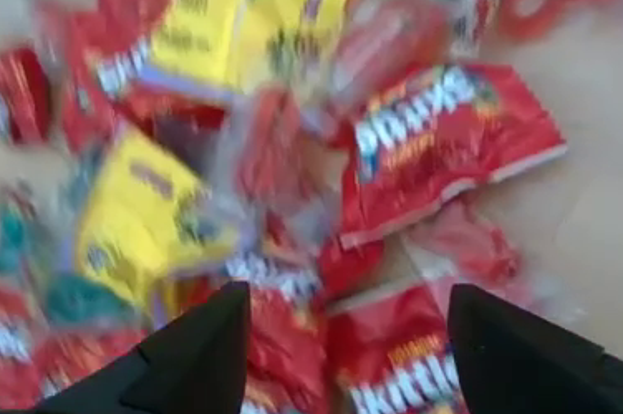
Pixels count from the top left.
[request] If the wrist turned the camera toward the yellow packet at (154, 234), would it be turning right or left?
[reply] left
[request] Sweeping across the picture rightward, which of the red packet at (456, 129) or the yellow packet at (154, 234) gets touched first?
[reply] the yellow packet
